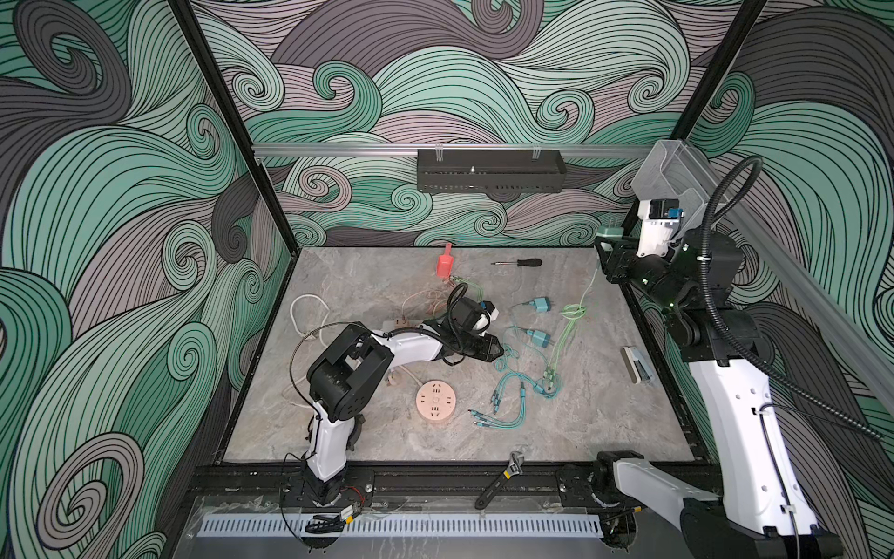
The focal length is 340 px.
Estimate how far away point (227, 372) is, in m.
0.899
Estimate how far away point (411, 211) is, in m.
1.164
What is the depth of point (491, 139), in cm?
96.4
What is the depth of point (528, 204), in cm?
114.7
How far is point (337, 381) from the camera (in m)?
0.511
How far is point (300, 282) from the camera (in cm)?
113.3
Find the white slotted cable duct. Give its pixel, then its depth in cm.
(578, 525), 71.3 cm
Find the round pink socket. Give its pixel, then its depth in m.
(436, 401), 0.855 m
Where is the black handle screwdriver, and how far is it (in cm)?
(521, 262), 118.2 cm
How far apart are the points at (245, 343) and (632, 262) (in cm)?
100.1
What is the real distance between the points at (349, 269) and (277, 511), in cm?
69.6
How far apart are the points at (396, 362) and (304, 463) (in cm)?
28.0
